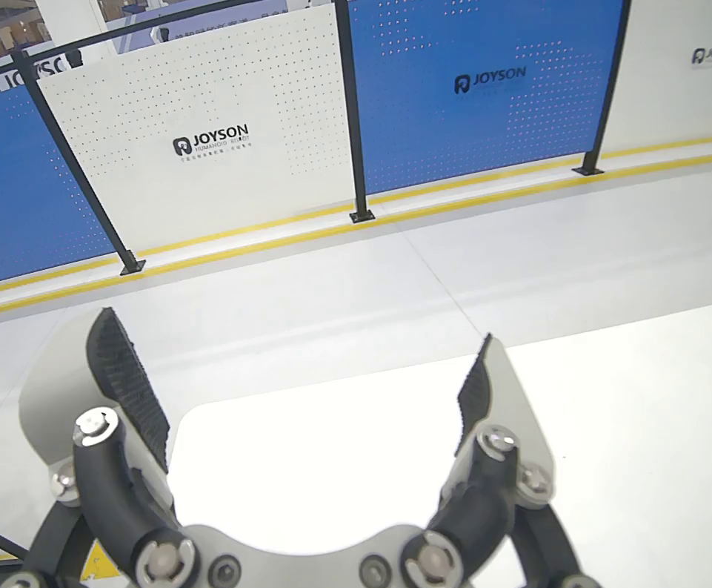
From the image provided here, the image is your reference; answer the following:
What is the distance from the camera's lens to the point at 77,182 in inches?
70.11

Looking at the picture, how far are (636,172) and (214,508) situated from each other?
110.20 inches

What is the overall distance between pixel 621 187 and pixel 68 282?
3322 mm

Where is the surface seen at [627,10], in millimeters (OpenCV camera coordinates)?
(1399, -1460, 1930)

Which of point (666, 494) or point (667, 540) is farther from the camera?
point (666, 494)

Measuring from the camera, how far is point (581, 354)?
0.465 m

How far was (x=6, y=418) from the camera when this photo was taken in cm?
121.6

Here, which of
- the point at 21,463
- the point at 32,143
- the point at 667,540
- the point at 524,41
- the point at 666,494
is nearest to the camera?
the point at 667,540

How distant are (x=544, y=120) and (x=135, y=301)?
2.507 m

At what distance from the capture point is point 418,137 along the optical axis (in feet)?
6.811

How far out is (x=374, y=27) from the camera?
5.704 feet

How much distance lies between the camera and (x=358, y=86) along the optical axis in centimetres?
186.2

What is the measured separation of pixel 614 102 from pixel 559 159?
40.3 centimetres

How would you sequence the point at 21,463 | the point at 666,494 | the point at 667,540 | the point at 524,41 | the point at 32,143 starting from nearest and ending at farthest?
the point at 667,540 → the point at 666,494 → the point at 21,463 → the point at 32,143 → the point at 524,41

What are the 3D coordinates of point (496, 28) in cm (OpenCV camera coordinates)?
(68.5, -129.7, 185.5)

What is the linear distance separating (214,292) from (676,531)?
5.898 ft

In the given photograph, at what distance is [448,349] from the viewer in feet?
4.342

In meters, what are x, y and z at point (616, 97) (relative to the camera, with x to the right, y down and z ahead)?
(1.507, -1.133, 2.210)

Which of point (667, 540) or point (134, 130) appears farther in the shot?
point (134, 130)

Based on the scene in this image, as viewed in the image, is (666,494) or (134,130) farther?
(134,130)

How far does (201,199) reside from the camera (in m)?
1.996

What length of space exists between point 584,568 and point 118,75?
7.315ft

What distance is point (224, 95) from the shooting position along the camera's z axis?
1740mm
